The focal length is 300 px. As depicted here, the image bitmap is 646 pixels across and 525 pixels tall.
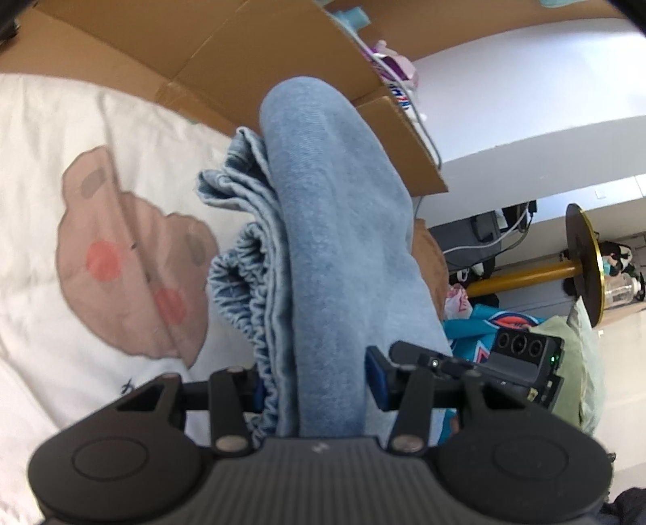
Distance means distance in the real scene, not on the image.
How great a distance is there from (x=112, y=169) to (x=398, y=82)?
0.37 m

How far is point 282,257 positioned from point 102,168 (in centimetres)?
23.6

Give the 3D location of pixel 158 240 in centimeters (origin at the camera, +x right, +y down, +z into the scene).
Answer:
(-16.1, -4.3, 26.6)

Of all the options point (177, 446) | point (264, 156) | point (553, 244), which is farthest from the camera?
point (553, 244)

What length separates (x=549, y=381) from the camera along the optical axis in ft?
0.82

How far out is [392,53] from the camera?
0.50m

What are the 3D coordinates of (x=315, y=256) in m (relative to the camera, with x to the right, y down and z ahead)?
(-0.002, -0.010, 0.107)

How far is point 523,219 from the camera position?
0.92 metres

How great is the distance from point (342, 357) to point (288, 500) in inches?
2.47

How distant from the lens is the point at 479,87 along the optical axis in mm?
446

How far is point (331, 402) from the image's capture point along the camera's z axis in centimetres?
10.2

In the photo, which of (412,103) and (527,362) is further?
(412,103)

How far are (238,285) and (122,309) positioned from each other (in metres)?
0.15

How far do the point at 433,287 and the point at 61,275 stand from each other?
585 mm

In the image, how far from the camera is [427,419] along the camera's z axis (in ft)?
0.22

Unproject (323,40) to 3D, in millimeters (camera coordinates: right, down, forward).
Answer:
(3, -300, 282)

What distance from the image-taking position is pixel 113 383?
0.20 m

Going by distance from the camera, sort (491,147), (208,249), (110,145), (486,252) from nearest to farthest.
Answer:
(110,145)
(208,249)
(491,147)
(486,252)

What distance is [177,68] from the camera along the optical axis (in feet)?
0.98

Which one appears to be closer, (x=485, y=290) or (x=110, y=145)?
(x=110, y=145)

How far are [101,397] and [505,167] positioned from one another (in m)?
0.69

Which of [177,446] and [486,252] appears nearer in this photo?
[177,446]

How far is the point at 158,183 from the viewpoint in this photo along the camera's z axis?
10.81 inches
